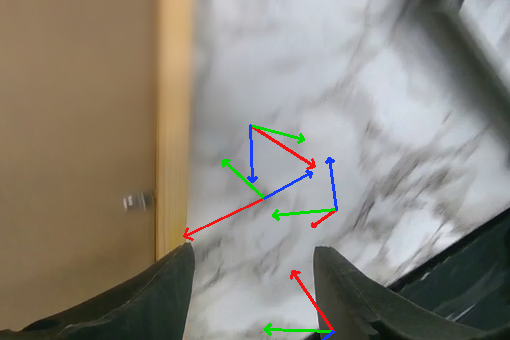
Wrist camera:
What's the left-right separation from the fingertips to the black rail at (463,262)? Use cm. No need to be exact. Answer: 18 right
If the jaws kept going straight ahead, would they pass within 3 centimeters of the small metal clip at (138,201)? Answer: nope
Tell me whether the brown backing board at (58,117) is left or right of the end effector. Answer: left
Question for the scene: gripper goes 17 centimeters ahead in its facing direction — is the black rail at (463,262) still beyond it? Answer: nope
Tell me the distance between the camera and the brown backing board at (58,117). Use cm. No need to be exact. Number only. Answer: 17
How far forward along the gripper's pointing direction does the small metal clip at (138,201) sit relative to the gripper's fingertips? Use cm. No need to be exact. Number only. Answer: 5
